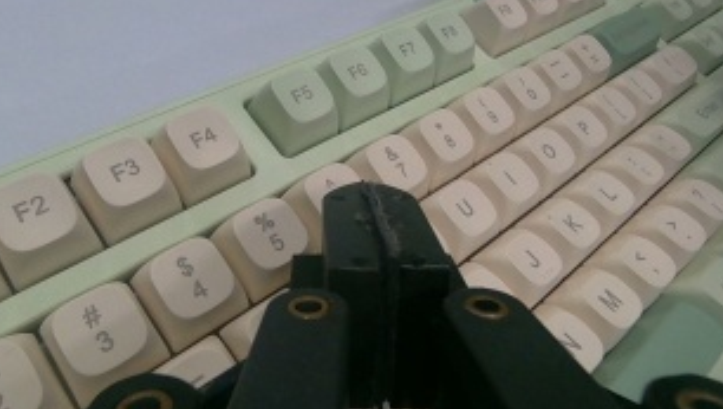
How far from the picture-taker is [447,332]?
7.1 centimetres

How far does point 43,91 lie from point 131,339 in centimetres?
10.7

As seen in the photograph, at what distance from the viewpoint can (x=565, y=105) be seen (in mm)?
169

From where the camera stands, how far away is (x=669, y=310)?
0.443 ft

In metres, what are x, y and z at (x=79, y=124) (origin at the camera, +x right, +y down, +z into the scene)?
(-0.087, -0.025, 0.150)

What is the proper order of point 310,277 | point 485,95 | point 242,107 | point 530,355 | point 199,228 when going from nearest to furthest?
point 530,355 → point 310,277 → point 199,228 → point 242,107 → point 485,95

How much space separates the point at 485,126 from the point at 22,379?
12.1 cm

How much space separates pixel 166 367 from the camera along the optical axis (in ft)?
0.291

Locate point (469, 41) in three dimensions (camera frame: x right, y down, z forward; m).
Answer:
(0.032, -0.049, 0.159)

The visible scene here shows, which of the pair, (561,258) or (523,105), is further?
(523,105)

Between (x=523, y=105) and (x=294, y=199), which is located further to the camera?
(x=523, y=105)

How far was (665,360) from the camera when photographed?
0.412ft

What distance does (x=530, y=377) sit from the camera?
60 mm

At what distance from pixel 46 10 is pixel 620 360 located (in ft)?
0.677

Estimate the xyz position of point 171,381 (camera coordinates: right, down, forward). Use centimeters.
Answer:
(-2.2, 2.1, 5.8)

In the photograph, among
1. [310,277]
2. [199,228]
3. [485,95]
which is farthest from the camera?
[485,95]

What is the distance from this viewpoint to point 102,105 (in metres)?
0.157

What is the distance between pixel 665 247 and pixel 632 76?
6.8 cm

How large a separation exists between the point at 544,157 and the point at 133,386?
4.88 inches

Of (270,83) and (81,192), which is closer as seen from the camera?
(81,192)

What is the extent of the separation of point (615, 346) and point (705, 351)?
0.022 metres

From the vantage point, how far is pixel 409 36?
0.150 m

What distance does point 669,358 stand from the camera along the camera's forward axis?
126mm
